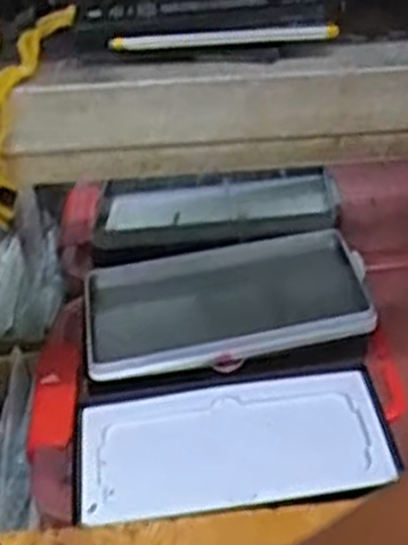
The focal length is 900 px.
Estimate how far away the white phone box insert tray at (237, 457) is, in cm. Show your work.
Edge pixels: (77, 471), (387, 433)
True size ≈ 17.8 cm
Size in the image = sqrt((387 - 77)^2 + (471 - 433)^2) = 312 px
Depth = focal length * true size / size in the image = 900 * 17.8 / 312 = 51.3 cm
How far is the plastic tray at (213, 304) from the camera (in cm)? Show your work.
Edge pixels: (85, 330), (364, 281)
True size ≈ 19.0 cm
Size in the image = sqrt((364 - 85)^2 + (330 - 281)^2) = 283 px
Depth = focal length * true size / size in the image = 900 * 19.0 / 283 = 60.4 cm
